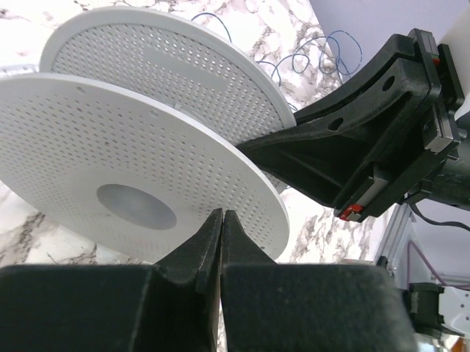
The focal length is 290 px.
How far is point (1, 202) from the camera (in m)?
0.232
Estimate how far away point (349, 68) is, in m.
0.653
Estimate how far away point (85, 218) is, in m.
0.222
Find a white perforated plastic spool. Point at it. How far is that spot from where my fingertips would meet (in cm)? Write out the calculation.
Where the fingertips would meet: at (224, 216), depth ~ 14.9 cm
White perforated plastic spool: at (152, 53), depth ~ 16.3 cm
Forward = object depth - fingertip depth = 16.3 - 14.9 = 1.4 cm
Right of the fingertips ~ -4.2 cm
Down from the fingertips ~ -9.1 cm
Distance = sqrt(forward**2 + right**2 + down**2) = sqrt(1.4**2 + (-4.2)**2 + (-9.1)**2) = 10.1 cm
